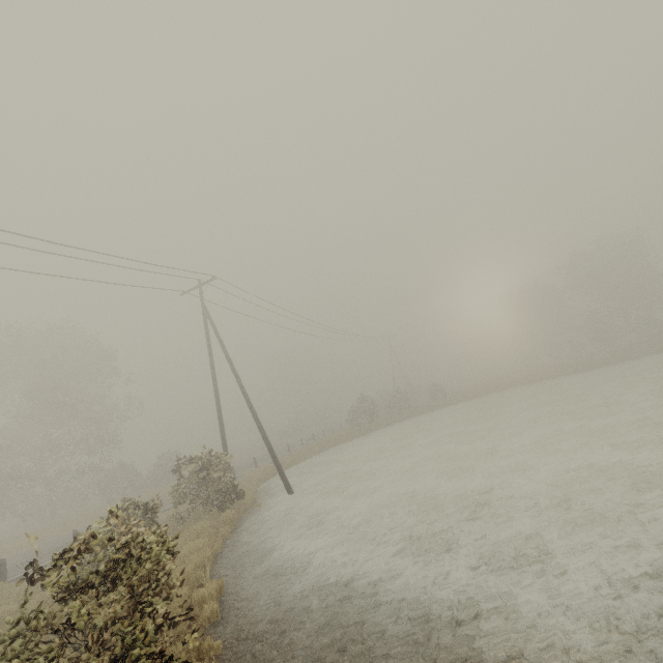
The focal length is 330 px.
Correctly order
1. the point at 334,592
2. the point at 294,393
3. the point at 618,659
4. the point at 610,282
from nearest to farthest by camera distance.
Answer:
the point at 618,659 < the point at 334,592 < the point at 610,282 < the point at 294,393

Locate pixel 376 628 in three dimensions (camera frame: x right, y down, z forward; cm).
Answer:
(69, 452, 504)

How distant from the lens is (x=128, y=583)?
448cm

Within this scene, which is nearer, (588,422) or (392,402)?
(588,422)

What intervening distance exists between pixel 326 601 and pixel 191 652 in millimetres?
2309

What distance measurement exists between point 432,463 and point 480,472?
10.8 feet

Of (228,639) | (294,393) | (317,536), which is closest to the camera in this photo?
(228,639)

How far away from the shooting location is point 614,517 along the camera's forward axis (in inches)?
257

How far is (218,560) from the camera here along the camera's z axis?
9.60 metres

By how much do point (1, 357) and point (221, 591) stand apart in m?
34.1

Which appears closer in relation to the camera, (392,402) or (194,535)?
(194,535)

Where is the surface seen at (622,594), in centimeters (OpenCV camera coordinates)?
(395, 357, 450)

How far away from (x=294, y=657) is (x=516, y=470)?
8867 mm

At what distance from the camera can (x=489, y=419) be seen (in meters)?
22.2

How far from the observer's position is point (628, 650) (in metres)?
3.68

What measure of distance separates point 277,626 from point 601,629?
4.80 metres

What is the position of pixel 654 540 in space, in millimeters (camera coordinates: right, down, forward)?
(5354, 3463, 5500)

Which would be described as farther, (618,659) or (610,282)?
(610,282)

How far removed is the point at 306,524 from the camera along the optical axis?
10875mm

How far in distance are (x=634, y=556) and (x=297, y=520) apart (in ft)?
30.1
